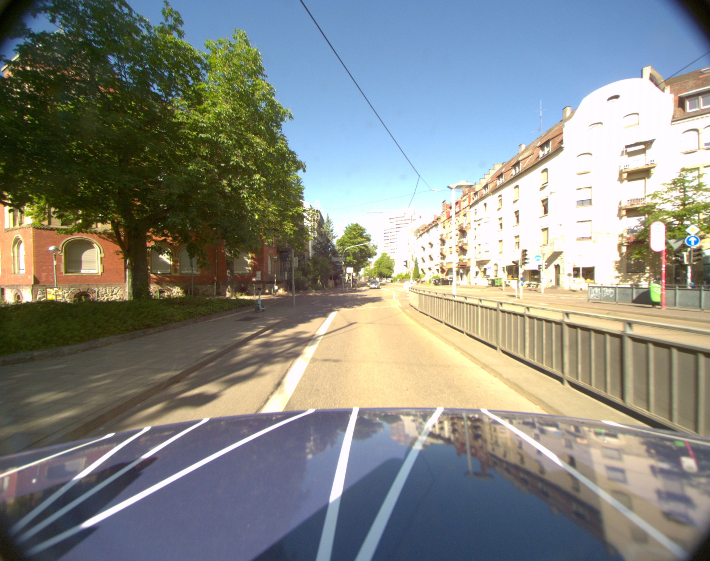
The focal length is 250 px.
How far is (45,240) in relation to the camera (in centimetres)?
1676

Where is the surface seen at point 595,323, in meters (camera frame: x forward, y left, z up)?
(8.45, -8.08, -1.35)

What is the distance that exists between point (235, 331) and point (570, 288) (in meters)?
32.1

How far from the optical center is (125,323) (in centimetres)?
621

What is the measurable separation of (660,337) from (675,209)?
2717 centimetres

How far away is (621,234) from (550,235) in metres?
5.64

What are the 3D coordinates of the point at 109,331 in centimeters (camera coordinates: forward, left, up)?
(590, 584, -113)

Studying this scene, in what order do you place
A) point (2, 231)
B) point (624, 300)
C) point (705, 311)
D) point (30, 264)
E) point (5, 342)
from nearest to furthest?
point (5, 342) < point (705, 311) < point (624, 300) < point (30, 264) < point (2, 231)

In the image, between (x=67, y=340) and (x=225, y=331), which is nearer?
(x=67, y=340)

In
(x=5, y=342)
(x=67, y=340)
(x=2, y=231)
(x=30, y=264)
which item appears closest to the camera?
(x=5, y=342)

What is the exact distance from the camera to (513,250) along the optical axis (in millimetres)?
35193

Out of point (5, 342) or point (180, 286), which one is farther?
point (180, 286)

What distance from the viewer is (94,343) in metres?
5.52

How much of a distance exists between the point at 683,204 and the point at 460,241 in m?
31.5

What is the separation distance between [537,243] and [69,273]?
44573 mm

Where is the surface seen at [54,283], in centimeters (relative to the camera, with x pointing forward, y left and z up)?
(1706, 2063, 0)

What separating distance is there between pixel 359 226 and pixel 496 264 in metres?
24.6

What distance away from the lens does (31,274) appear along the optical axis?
656 inches

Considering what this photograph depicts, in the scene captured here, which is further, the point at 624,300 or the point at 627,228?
the point at 627,228

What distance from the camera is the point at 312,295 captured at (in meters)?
24.8

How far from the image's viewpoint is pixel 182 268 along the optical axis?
74.1ft

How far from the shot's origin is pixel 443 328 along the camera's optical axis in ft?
24.0

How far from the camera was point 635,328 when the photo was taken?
7.52 meters
